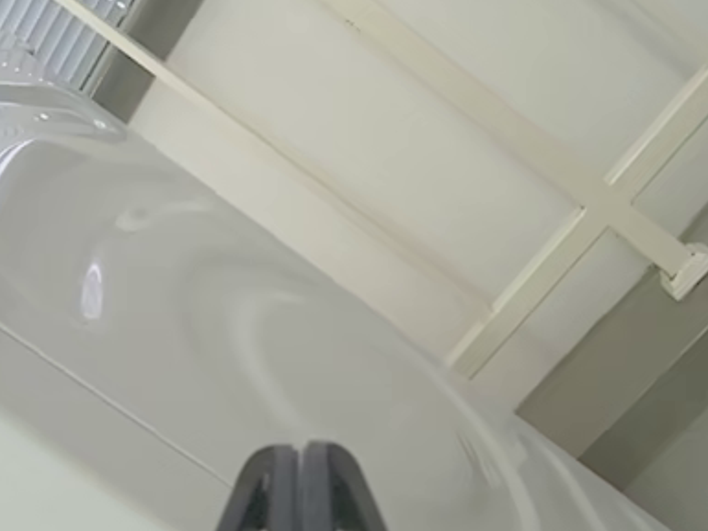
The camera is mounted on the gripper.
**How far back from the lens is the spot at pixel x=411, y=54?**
103.6 centimeters

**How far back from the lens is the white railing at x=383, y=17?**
102.3 centimeters

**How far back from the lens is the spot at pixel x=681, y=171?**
120.0 centimeters

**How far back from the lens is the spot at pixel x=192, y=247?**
57.0 centimeters

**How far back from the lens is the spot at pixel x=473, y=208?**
113.6 centimeters

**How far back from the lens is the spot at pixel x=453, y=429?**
62.2 centimeters

